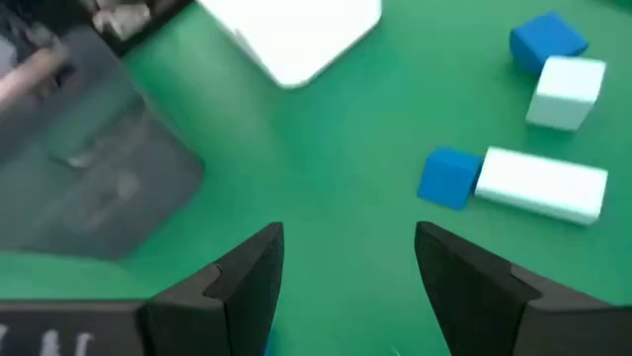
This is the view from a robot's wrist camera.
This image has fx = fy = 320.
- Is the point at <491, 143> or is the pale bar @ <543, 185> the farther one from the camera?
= point at <491, 143>
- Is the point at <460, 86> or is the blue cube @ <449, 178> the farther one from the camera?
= point at <460, 86>
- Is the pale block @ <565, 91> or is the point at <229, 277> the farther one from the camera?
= pale block @ <565, 91>
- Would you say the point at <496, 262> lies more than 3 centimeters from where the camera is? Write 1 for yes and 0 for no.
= 1
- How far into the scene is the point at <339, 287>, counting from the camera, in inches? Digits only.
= 8.0
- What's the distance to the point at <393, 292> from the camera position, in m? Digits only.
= 0.192
